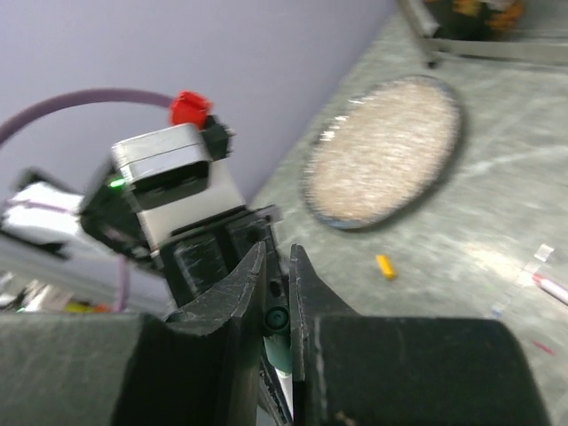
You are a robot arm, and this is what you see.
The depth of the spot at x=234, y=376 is 69 millimetres.
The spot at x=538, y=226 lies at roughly 339 millimetres from the camera.
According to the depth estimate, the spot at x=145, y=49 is 583 millimetres from the camera.
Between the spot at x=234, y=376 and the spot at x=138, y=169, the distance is 118 millimetres.
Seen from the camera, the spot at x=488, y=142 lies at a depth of 422 millimetres.
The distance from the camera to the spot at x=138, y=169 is 158 millimetres.
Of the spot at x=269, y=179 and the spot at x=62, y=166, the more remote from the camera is the spot at x=269, y=179.
